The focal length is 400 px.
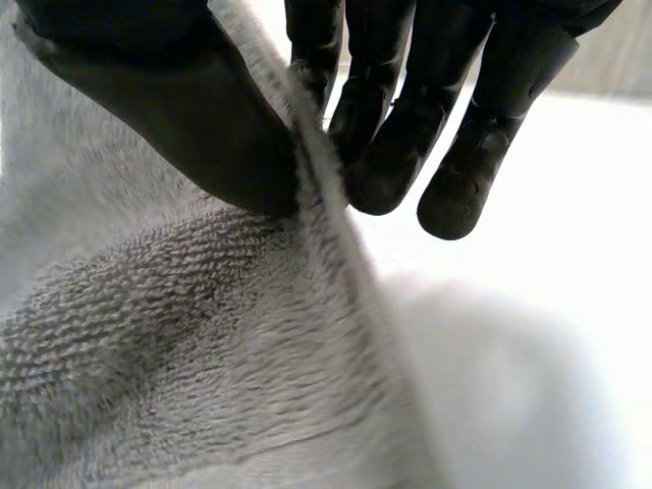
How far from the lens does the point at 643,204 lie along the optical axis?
0.906 ft

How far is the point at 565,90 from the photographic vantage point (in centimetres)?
55.5

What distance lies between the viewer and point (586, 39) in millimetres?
516

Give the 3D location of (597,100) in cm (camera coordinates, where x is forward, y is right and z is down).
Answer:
(51.9, 35.9, -18.4)

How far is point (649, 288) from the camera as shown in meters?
0.199

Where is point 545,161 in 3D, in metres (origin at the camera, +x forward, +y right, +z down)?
(0.359, 0.201, -0.072)

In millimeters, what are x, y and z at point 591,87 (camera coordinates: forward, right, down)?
(532, 360, -206)

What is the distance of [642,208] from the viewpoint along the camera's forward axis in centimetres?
27.0

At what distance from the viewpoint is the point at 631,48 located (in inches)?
19.14

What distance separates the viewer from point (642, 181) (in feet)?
1.012

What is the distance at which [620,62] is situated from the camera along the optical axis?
19.65 inches

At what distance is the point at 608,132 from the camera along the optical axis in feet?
1.357
